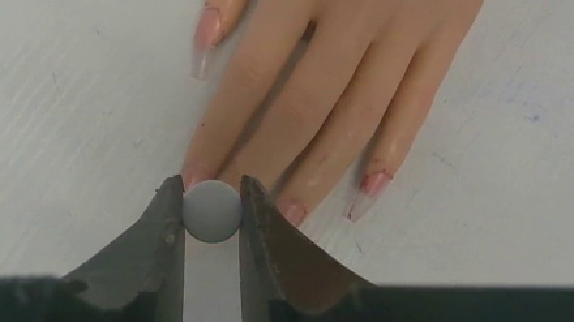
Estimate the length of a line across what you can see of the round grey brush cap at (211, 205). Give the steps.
Physical span ~ 1.5 cm
Endpoints: (211, 180), (211, 241)
Apparent span = 241 - 180 = 61 px
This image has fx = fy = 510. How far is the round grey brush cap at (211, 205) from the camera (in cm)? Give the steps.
Distance = focal length * physical span / apparent span = 510 * 1.5 / 61 = 12.5 cm
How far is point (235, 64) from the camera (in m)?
0.165
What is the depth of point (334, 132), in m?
0.164
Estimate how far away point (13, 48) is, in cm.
18.8
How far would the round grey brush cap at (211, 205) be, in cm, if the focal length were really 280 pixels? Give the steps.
Distance = focal length * physical span / apparent span = 280 * 1.5 / 61 = 6.9 cm
